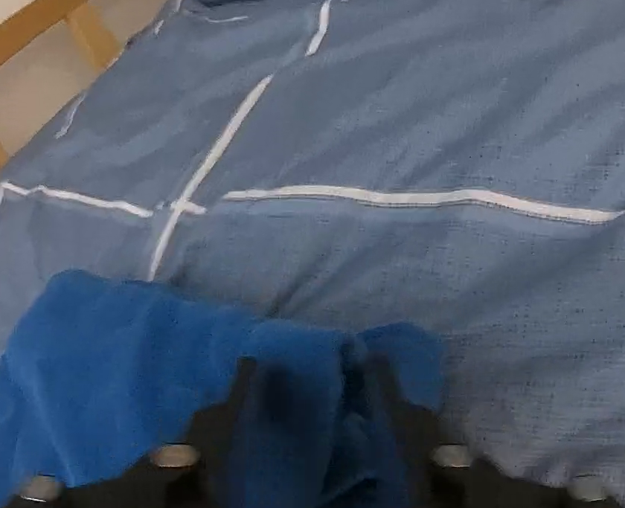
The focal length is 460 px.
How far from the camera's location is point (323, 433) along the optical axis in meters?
0.108

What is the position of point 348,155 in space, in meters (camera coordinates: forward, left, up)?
(0.258, -0.021, 0.057)

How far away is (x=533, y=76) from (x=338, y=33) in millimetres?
196

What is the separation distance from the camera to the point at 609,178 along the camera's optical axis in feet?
0.601

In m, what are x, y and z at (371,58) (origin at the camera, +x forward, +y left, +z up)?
(0.322, -0.045, 0.147)

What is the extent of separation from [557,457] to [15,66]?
817mm

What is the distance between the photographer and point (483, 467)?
7.2cm

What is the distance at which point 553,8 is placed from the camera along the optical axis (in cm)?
27.9

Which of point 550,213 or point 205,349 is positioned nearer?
point 205,349

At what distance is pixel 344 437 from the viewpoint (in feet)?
0.371

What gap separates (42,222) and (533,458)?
40.8cm

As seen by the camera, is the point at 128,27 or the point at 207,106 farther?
the point at 128,27

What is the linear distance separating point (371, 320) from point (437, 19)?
0.267 meters

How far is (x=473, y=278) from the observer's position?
0.608 feet

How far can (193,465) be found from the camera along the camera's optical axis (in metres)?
0.074

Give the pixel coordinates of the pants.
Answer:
(127, 380)

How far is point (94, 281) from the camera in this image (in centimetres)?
22.6

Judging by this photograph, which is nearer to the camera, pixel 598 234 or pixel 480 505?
pixel 480 505
